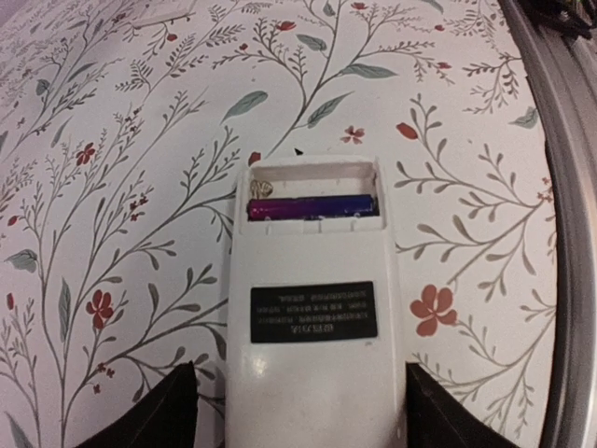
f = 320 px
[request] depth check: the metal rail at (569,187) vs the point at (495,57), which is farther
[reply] The point at (495,57) is farther.
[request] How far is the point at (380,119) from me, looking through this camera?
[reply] It's 14.0 centimeters away.
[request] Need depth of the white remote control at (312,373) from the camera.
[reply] I'd say 8.3 centimeters.
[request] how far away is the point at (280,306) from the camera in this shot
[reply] 9.2 centimeters.
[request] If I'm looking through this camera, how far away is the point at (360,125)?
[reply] Its depth is about 13.9 centimeters.
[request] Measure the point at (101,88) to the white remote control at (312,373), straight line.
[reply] That's roughly 20.6 centimeters.
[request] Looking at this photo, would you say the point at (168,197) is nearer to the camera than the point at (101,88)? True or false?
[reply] True.
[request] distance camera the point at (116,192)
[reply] 13.5 centimeters.
